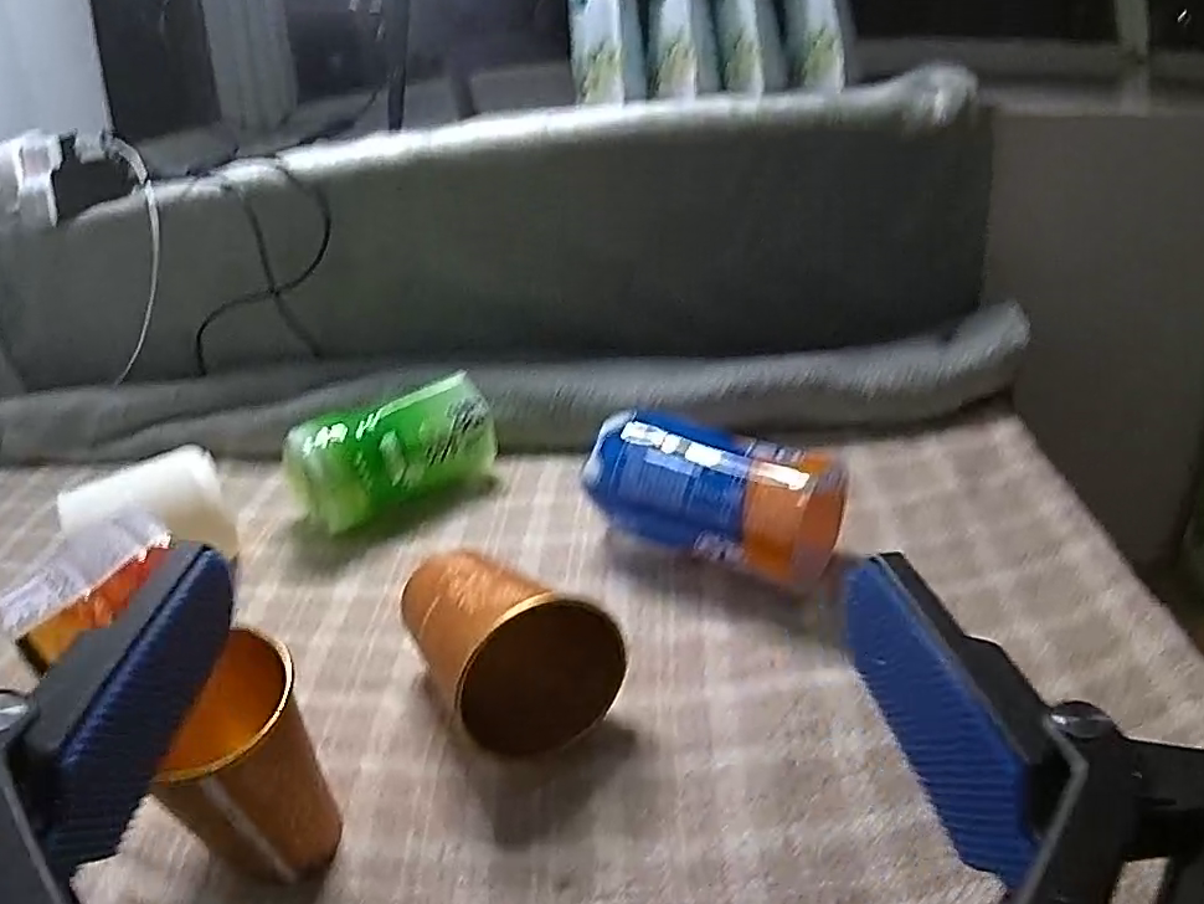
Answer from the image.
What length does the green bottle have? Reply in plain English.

That's around 12.7 centimetres.

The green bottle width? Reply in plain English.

5.8 centimetres

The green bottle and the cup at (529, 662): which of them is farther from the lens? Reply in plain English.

The more distant is the green bottle.

